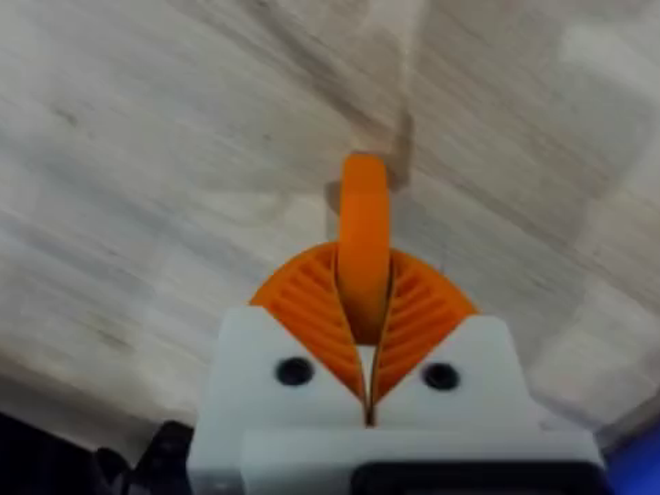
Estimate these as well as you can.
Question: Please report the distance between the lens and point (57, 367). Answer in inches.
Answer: It's about 13.3 inches away.

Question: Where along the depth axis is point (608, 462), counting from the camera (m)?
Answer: 0.314 metres or so.

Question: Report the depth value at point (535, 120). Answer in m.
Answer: Somewhere near 0.225 metres.

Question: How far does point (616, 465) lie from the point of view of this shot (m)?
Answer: 0.306 metres or so.

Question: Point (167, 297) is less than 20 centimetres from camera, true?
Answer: no

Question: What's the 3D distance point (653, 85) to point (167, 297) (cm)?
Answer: Looks like 27.2 centimetres.

